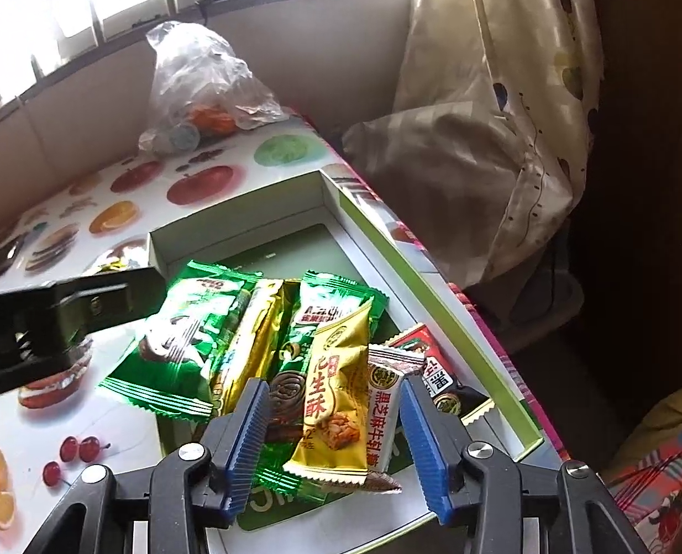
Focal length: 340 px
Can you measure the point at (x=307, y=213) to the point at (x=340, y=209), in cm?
It's about 3.7cm.

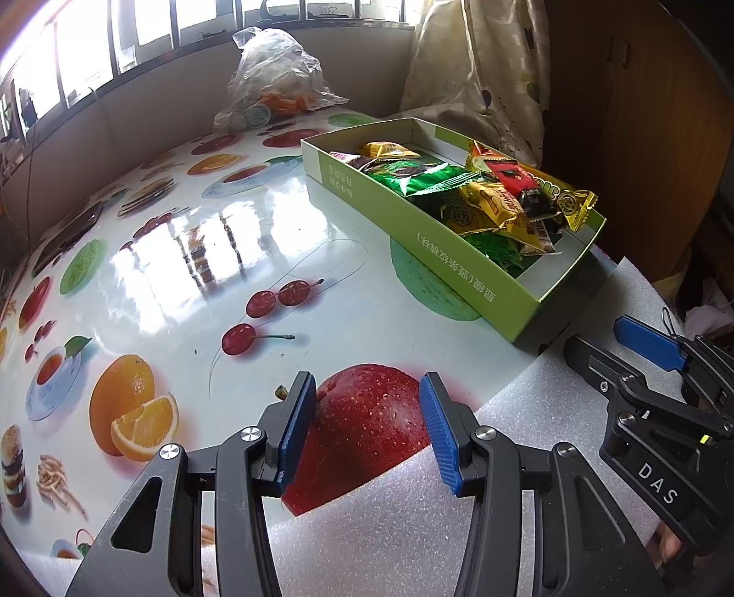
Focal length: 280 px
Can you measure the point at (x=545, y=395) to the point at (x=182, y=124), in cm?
It's about 68.2cm.

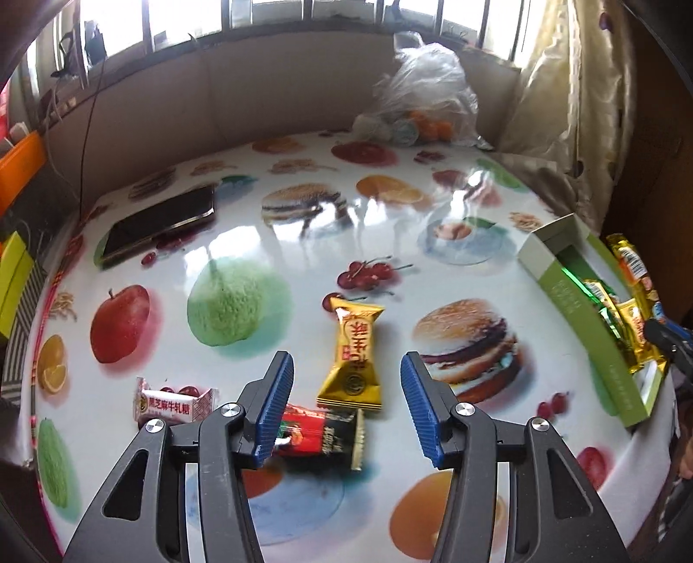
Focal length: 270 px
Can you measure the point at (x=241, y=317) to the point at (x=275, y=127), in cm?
It's about 38.2cm.

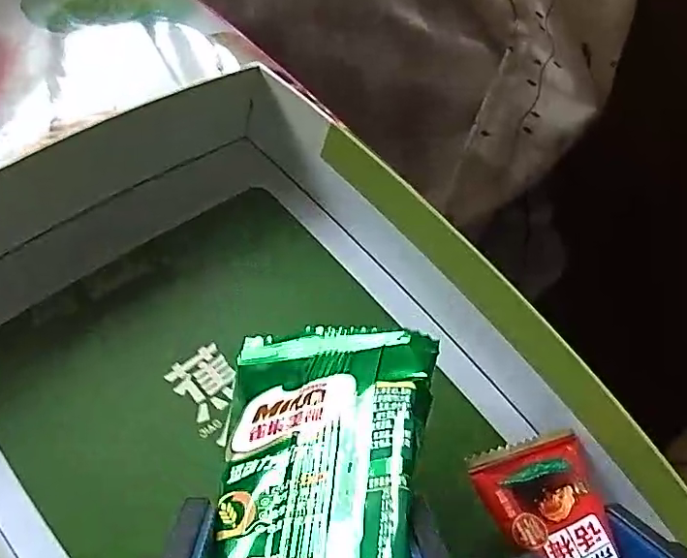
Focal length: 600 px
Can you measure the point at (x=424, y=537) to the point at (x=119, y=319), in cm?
It's about 11.0cm.

